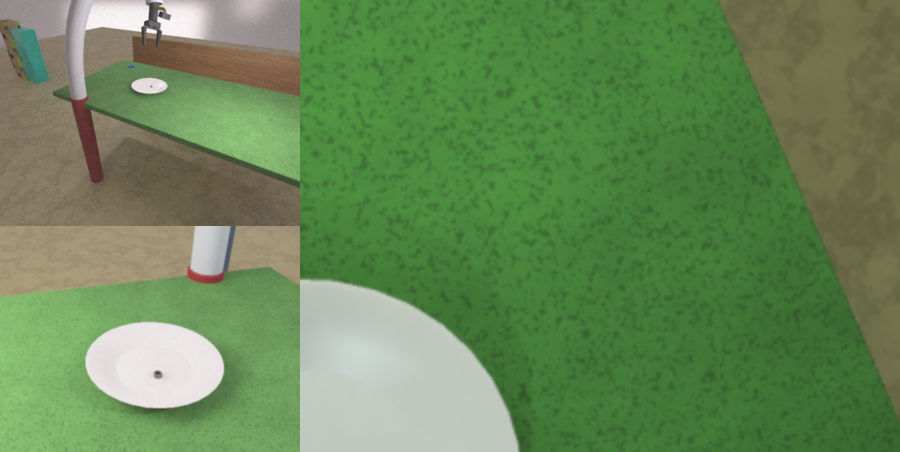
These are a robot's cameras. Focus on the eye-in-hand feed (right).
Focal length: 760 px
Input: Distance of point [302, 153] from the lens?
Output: Roughly 35.7 centimeters.
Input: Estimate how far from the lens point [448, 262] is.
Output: Maybe 38.1 centimeters.
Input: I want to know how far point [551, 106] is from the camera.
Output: About 40.1 centimeters from the camera.
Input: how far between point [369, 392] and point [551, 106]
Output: Looks like 17.2 centimeters.
